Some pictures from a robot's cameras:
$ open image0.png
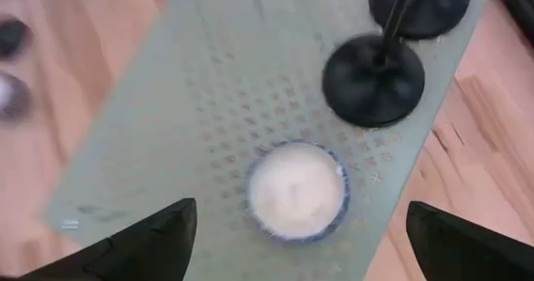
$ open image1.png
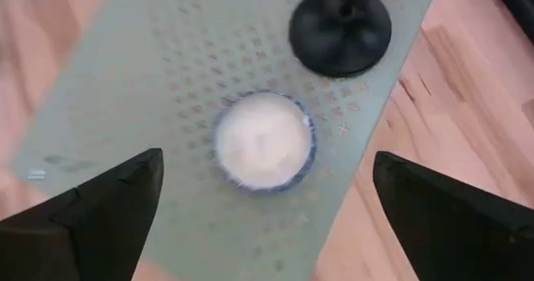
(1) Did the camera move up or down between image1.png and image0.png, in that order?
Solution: Up.
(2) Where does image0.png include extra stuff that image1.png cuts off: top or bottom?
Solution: Top.
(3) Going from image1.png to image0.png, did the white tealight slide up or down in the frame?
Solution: Down.
